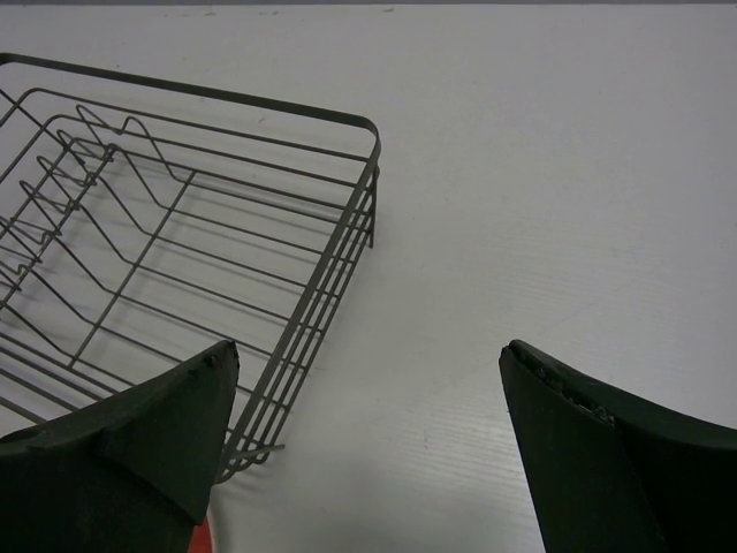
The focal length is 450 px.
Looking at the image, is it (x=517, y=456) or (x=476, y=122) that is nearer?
(x=517, y=456)

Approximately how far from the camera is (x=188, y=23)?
56.6cm

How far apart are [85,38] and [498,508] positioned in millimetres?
725

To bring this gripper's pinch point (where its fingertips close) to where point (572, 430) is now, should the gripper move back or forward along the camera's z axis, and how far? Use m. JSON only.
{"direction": "back", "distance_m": 0.053}

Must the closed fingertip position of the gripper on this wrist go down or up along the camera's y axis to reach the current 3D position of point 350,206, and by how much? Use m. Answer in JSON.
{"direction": "up", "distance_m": 0.068}

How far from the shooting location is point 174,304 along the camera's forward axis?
1.274ft

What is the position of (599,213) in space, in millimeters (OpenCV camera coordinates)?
(177, -52, 354)

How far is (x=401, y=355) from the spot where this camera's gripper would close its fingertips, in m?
0.191

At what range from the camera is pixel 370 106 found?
44.7cm

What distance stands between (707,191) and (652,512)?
14.36 inches

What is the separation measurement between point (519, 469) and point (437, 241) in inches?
7.02

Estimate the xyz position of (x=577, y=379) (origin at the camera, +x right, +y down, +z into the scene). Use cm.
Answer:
(4.7, 2.3, 10.4)

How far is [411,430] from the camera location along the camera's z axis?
1.022 ft

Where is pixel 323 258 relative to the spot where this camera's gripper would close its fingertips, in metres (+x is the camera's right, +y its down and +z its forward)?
(-0.028, -0.036, 0.115)

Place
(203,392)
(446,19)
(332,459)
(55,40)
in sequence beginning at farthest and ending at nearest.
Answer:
(55,40)
(446,19)
(332,459)
(203,392)

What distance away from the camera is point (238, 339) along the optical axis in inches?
14.33

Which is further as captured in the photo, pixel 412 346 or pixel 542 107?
pixel 542 107

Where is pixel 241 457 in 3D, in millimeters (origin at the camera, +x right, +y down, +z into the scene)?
(-74, 99, 251)

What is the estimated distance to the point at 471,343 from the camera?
1.080 feet

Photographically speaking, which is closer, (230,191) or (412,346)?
(412,346)

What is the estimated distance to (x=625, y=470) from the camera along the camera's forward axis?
7.6cm

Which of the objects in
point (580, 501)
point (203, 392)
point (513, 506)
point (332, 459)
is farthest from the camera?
point (332, 459)

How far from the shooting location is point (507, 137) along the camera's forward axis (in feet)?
1.313

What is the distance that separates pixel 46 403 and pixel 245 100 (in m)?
0.297

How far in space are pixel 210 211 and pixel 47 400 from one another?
0.686 ft

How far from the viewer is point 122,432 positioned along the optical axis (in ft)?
0.263

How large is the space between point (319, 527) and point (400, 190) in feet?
0.879
